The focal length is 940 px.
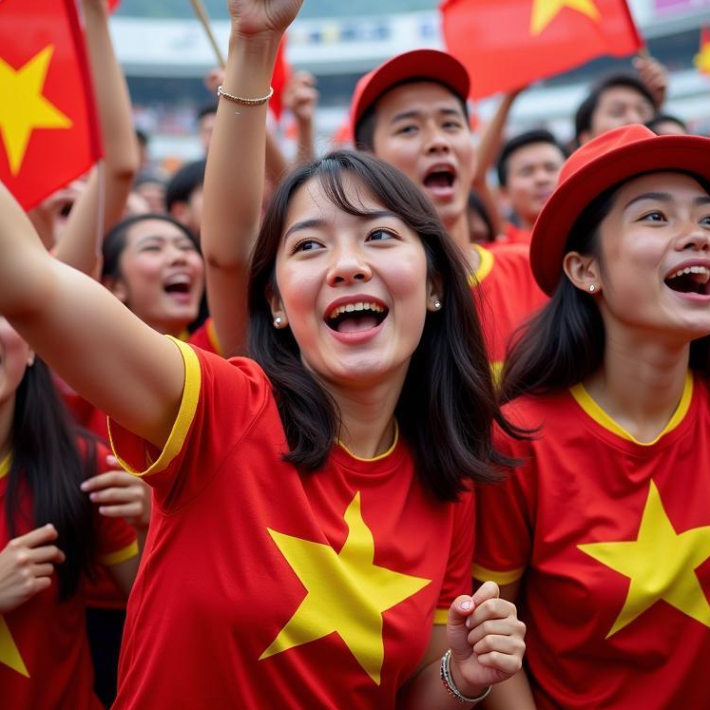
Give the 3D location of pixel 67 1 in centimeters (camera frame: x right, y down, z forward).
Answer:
(-109, -134, 358)

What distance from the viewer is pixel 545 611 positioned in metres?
2.23

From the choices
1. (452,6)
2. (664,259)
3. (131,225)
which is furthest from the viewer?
(452,6)

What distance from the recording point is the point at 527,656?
2.28 meters

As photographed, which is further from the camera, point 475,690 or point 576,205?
point 576,205

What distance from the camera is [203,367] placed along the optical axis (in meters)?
1.70

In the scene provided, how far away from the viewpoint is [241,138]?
6.82 ft

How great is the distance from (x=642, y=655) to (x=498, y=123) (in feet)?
10.8

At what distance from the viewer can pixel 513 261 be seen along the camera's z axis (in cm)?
325

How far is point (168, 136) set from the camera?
145ft

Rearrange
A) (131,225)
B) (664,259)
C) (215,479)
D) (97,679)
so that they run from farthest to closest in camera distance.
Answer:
(131,225) > (97,679) > (664,259) > (215,479)

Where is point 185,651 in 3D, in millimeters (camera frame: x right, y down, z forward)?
(-321, 563, 1770)

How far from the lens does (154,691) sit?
1.78 m

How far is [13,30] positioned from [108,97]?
0.54 meters

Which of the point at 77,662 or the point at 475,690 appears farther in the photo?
the point at 77,662

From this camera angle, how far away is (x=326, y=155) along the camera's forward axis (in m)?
2.18

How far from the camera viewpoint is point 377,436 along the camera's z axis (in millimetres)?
2123

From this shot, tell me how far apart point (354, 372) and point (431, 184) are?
159 cm

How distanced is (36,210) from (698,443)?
270 cm

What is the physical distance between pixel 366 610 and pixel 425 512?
29 cm

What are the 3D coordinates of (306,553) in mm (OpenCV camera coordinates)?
(-94, 388, 1820)

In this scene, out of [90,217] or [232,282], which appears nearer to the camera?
[232,282]

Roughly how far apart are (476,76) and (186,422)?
3.62m
